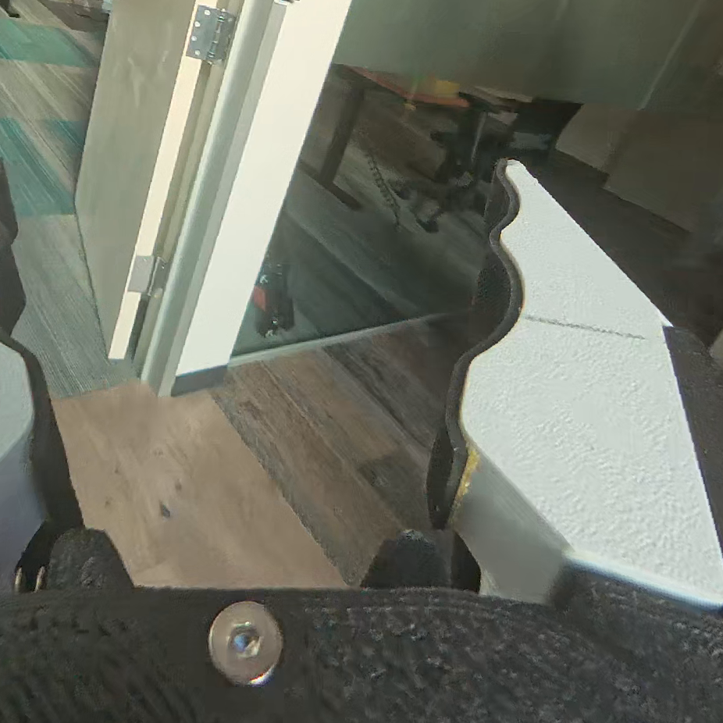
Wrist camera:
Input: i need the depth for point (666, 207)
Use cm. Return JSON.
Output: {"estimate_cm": 463.1}
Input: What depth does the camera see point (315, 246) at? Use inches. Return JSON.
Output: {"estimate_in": 105.4}
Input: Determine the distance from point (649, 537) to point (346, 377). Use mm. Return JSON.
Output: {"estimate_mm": 1979}
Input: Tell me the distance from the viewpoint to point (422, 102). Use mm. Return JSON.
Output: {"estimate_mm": 1786}
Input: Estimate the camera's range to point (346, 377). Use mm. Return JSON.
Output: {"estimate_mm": 2050}
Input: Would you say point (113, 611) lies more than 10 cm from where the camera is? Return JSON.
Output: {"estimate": false}
